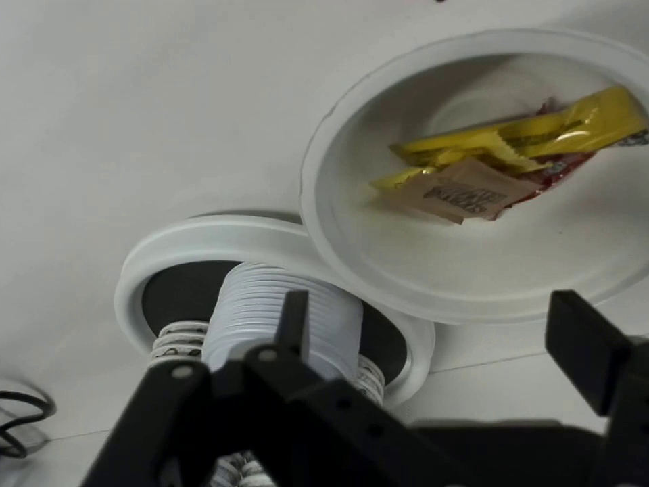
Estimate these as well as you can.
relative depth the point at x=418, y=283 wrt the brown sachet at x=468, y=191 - 3.6 cm
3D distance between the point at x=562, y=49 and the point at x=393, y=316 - 18.2 cm
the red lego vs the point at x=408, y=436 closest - not in frame
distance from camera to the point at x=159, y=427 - 9.3 cm
